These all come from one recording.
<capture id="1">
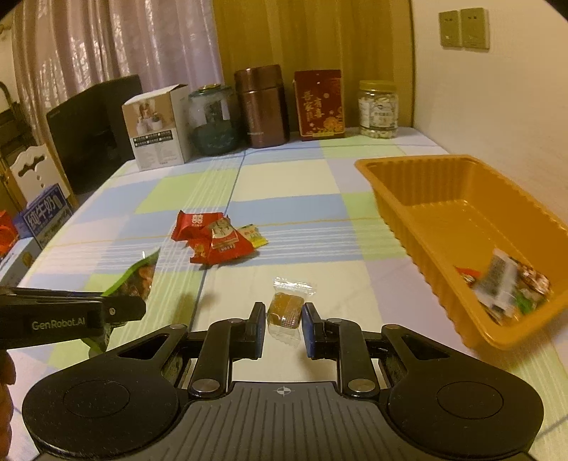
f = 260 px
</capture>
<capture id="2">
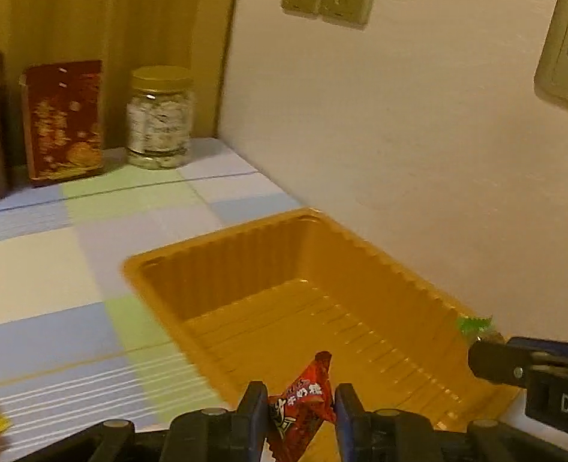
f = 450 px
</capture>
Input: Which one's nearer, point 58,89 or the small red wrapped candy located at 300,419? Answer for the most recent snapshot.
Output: the small red wrapped candy located at 300,419
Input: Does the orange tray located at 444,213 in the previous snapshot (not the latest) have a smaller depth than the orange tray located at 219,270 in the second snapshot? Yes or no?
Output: yes
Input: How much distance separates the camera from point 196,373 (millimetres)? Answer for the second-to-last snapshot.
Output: 61 mm
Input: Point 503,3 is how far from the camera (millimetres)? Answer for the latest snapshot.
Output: 322 mm
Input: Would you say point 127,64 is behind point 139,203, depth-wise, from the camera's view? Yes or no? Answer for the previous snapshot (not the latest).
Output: yes
